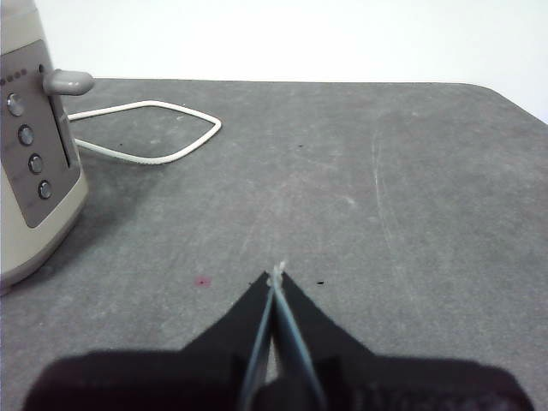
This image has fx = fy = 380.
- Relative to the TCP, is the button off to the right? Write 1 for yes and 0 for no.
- 0
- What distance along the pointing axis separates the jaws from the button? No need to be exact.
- I'd say 0.13 m.
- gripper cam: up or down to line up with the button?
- Go up to aim at the button.
